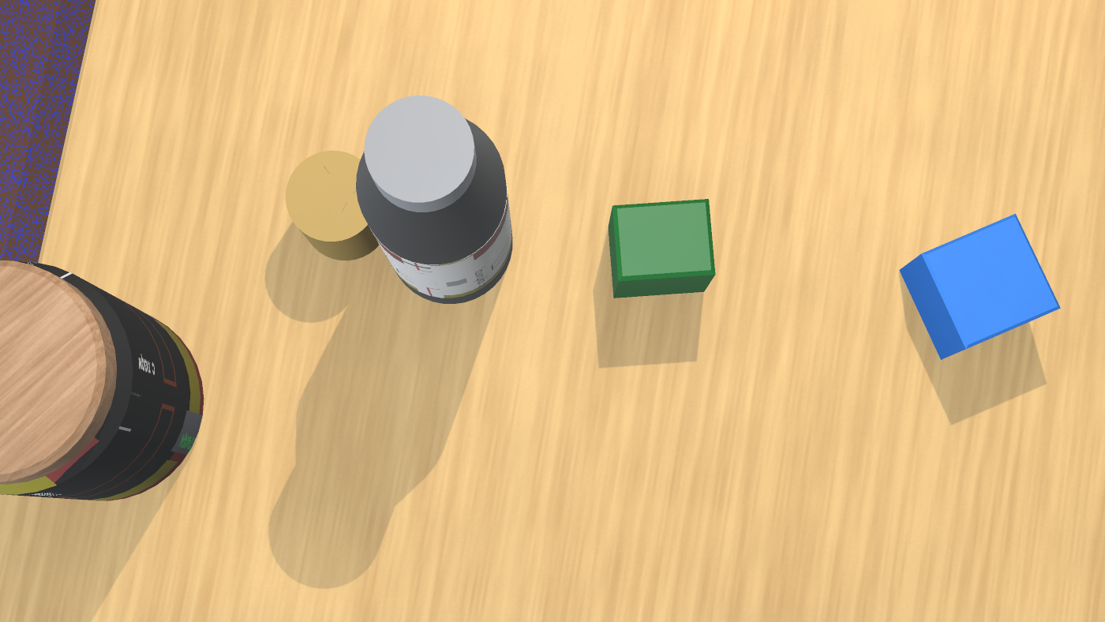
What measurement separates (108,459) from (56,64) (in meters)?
0.902

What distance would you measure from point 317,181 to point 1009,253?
0.235 metres

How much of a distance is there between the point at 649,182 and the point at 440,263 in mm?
118

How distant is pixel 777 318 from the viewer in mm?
556

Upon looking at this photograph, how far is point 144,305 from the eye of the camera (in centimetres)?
55.5

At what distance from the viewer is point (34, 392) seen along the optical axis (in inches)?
16.95

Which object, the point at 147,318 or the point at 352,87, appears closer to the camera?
the point at 147,318

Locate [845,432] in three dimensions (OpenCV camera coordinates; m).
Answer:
(0.104, 0.043, 0.550)

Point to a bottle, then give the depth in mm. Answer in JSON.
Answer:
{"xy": [436, 200], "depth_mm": 420}

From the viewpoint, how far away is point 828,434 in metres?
0.550

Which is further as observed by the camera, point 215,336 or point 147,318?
point 215,336

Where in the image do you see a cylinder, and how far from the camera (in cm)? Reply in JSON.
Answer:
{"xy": [330, 206], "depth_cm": 52.3}

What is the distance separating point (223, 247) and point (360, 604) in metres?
0.137

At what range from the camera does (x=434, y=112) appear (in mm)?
423

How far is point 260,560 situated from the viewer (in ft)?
1.781

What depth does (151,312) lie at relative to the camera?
555 millimetres

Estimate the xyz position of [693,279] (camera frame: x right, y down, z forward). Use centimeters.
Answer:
(4.8, -1.1, 52.4)

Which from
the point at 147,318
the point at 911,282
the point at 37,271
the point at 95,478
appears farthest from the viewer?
the point at 911,282

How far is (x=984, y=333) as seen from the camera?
519 mm
